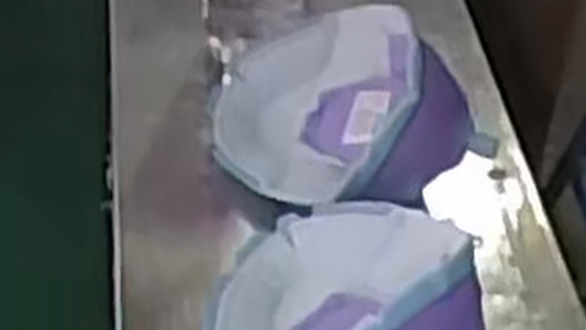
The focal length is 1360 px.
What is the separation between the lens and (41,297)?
71.2 centimetres

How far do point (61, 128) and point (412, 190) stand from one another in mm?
222

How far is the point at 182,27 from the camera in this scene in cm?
85.4

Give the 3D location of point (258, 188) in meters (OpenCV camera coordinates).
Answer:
(-0.019, 0.013, 0.751)

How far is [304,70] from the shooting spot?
2.616 ft

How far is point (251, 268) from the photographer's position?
705 millimetres

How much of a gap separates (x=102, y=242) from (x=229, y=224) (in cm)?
7.2

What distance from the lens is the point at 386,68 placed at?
2.570 feet

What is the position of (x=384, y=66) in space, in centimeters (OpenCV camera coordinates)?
(5.2, -5.6, 78.3)

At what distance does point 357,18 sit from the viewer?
2.562 ft

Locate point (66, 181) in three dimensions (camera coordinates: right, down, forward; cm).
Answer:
(-13.2, 1.0, 79.2)

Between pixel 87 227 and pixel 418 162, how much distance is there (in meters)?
0.189

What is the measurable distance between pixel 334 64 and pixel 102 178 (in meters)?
0.151

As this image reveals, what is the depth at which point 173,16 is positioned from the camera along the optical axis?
0.858 meters

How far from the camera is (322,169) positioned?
75.7 centimetres

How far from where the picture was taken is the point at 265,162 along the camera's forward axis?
0.765 m

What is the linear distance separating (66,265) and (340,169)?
0.515ft
